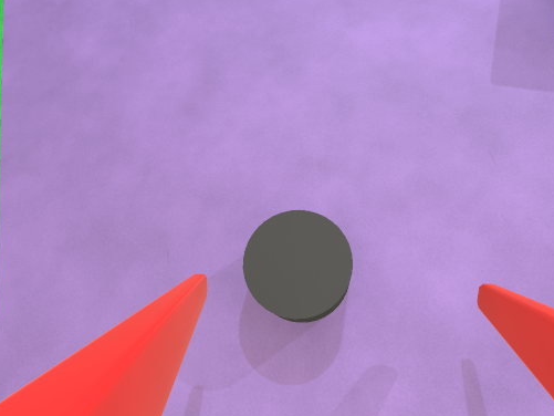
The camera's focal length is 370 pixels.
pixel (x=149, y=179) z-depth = 20.1 centimeters
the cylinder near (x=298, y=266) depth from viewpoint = 14.9 centimeters
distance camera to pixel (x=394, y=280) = 16.4 centimeters
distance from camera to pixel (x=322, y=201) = 18.2 centimeters
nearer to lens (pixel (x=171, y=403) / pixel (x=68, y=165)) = Pixel (x=171, y=403)
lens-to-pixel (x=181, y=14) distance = 24.2 centimeters
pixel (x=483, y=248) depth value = 16.3 centimeters
